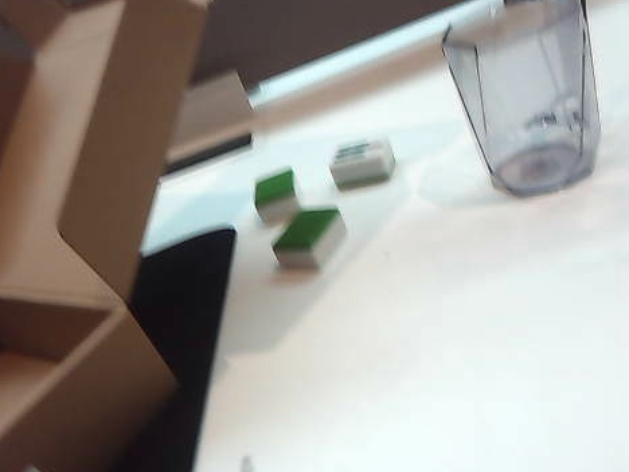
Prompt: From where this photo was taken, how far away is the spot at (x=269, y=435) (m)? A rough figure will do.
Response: 0.29m

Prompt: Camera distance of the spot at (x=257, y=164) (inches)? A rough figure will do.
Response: 23in

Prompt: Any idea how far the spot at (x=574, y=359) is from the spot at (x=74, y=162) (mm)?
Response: 238mm

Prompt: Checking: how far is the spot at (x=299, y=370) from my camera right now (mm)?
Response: 320mm

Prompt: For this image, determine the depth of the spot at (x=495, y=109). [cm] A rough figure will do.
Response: 35cm

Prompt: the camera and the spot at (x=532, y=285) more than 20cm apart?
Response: yes

